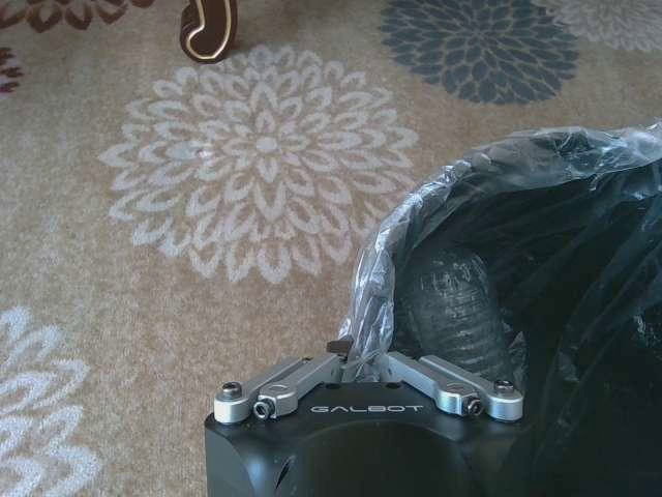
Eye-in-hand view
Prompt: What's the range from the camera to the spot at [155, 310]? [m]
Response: 0.470 m

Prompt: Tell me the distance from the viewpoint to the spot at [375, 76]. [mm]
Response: 685 mm

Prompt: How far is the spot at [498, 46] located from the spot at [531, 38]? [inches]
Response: 3.0 in

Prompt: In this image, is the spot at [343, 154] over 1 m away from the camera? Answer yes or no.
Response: no

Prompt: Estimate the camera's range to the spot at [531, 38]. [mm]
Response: 765 mm

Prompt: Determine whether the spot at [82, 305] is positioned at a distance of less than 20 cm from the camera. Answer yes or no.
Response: no

